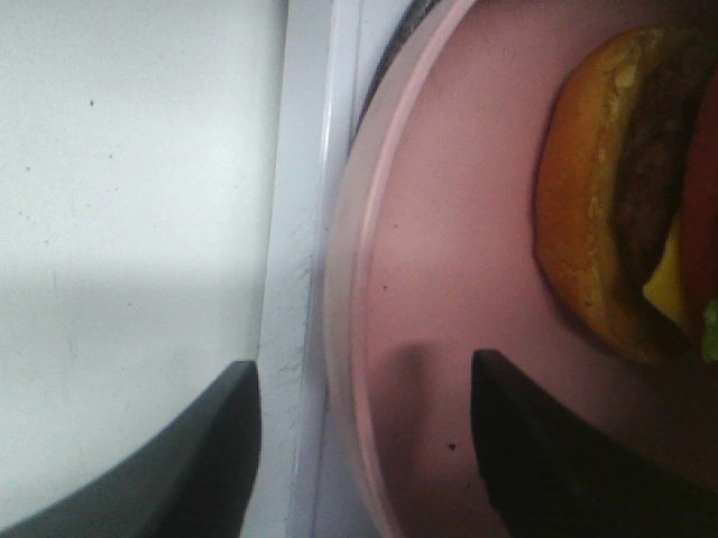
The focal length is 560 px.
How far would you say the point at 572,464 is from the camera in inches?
3.08

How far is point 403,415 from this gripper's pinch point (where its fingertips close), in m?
0.038

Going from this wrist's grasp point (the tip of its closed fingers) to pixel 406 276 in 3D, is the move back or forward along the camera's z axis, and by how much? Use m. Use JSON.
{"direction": "forward", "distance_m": 0.033}

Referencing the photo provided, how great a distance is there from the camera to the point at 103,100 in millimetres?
152

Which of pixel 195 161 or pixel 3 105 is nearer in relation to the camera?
pixel 3 105

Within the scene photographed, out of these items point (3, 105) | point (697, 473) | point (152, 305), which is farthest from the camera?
point (697, 473)

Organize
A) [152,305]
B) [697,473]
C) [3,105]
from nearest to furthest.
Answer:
[3,105] → [152,305] → [697,473]

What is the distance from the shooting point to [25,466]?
151mm

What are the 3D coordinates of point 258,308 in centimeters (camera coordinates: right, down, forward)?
(-3.3, 1.9, 18.3)

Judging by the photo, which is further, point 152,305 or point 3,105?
point 152,305

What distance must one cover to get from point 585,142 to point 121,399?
15.3cm

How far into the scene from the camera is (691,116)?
14.9 centimetres

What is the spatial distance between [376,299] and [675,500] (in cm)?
8.7

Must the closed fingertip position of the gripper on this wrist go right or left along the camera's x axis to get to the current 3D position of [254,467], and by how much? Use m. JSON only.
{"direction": "left", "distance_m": 0.021}

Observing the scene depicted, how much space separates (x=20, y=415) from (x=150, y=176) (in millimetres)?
72

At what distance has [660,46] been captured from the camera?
0.171 meters

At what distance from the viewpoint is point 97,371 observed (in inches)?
6.24

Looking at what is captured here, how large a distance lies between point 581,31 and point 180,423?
0.163m

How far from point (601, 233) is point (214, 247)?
114 millimetres

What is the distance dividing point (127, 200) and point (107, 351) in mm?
43

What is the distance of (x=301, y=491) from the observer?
0.148 metres

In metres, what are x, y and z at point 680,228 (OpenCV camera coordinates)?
(0.080, -0.005, 0.141)

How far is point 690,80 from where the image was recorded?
15.7 cm

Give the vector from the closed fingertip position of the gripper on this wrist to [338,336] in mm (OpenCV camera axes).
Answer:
(-5, -13, -3)

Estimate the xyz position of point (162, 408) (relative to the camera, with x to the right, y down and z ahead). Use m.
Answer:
(-0.059, 0.048, 0.170)

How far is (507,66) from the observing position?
0.164 meters
